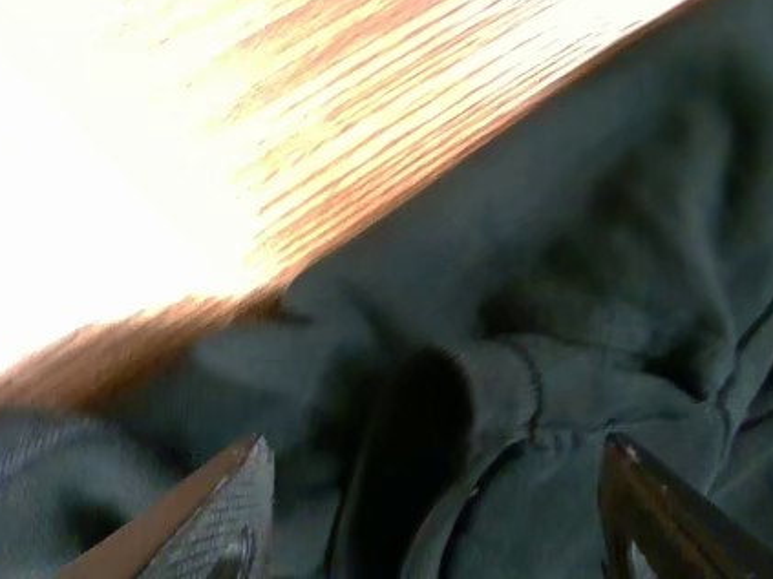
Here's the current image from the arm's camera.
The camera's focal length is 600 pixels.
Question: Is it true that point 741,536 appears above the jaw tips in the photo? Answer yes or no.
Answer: No.

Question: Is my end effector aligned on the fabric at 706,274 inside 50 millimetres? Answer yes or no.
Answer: no

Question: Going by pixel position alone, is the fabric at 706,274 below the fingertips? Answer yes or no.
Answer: No.

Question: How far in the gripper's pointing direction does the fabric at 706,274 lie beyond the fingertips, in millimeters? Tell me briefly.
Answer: The fabric at 706,274: 60 millimetres.

